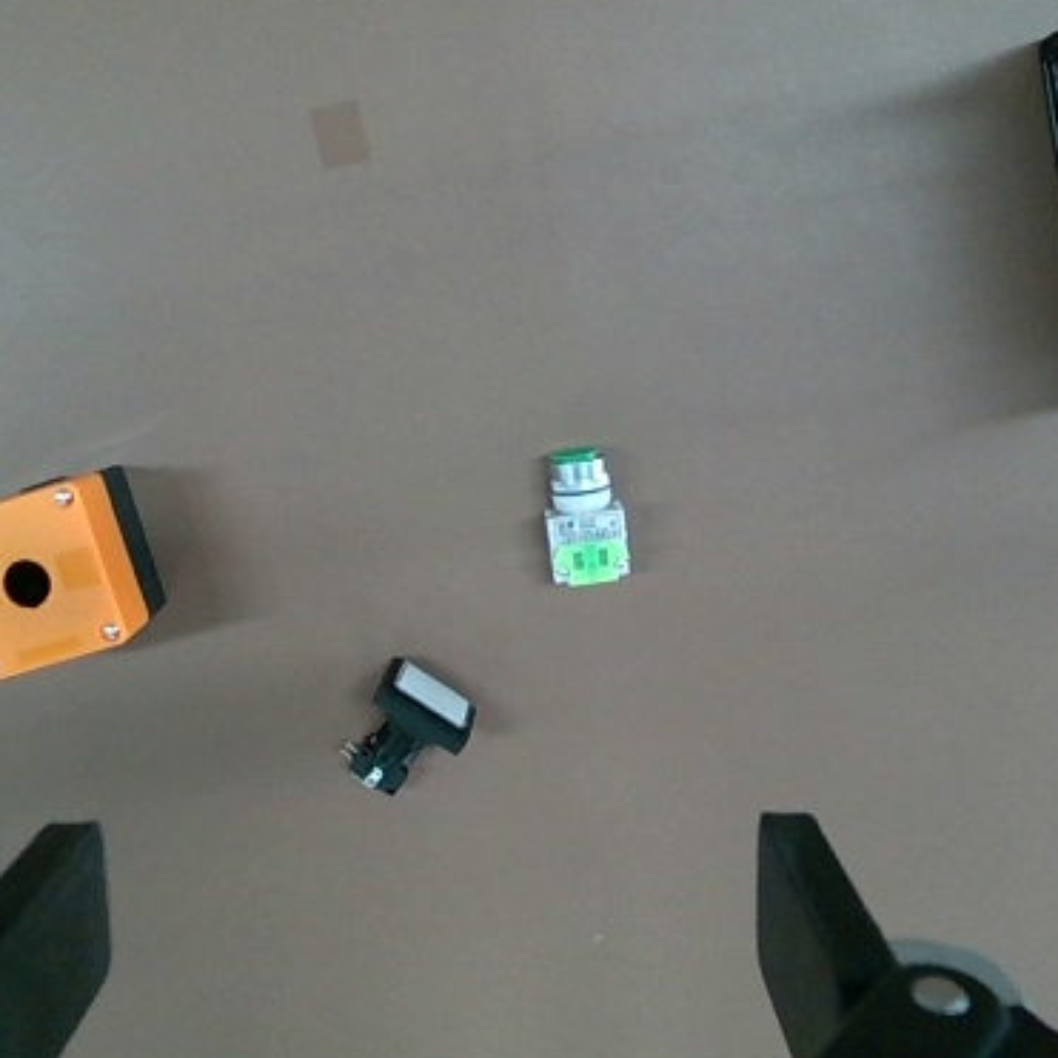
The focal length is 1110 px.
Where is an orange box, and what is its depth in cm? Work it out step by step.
Location: (52, 577)
Edges: (22, 494), (76, 656)
Apparent size = √((76 - 22)² + (656 - 494)²) = 171 px
True size ≈ 7.7 cm
Distance from the camera = focal length × true size / apparent size = 1110 × 7.7 / 171 = 50.0 cm
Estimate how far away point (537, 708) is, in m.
0.567
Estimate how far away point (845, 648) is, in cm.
56.6
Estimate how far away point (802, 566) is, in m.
0.561
